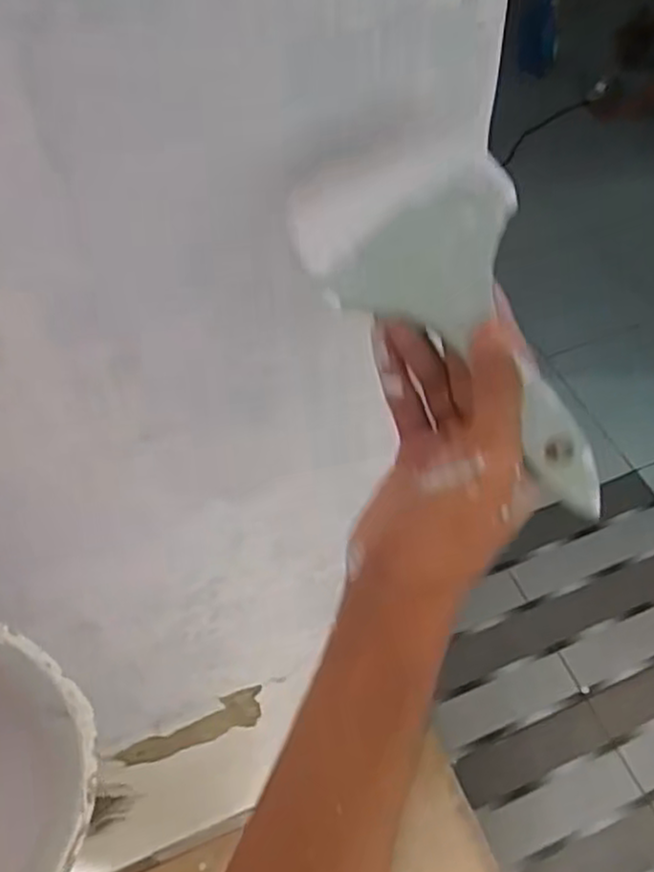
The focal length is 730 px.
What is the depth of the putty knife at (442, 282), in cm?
32.3
